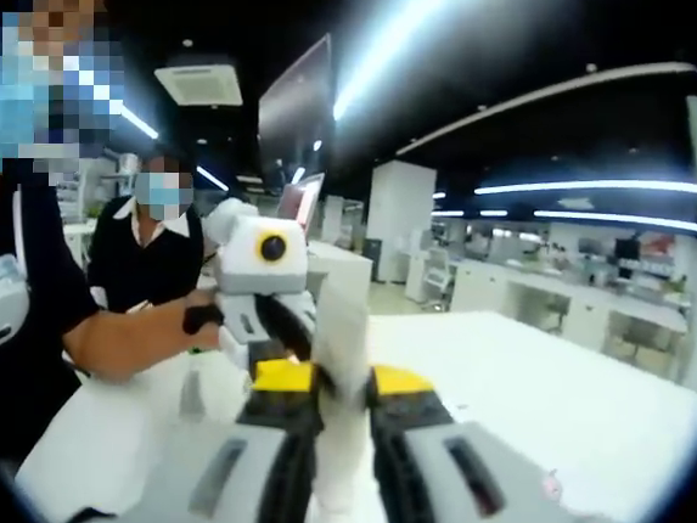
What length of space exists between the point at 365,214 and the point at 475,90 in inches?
153.26

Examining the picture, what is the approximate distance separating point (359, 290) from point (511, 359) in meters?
1.769

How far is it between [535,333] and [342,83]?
2.942 meters

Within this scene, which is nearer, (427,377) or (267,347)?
(267,347)

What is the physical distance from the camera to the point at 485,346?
0.596 meters

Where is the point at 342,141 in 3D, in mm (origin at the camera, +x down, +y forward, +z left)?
(-2288, 4504, 111)

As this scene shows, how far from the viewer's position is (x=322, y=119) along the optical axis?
0.666m

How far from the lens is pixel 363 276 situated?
2.250 m

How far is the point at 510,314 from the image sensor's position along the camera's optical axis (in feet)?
7.589

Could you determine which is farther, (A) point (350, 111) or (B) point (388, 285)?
(B) point (388, 285)

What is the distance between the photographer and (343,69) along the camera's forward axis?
2173 millimetres

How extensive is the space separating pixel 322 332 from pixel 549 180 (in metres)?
5.635

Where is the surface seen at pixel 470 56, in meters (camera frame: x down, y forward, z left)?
(-1.914, 1.607, -1.158)

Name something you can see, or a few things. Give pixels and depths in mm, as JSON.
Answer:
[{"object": "square white ceiling air-conditioning vent", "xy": [203, 85], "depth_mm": 2034}]

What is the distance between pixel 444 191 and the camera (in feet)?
18.474

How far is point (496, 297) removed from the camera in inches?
91.40

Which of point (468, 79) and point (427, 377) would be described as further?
point (468, 79)

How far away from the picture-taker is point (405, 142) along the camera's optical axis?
13.583 ft
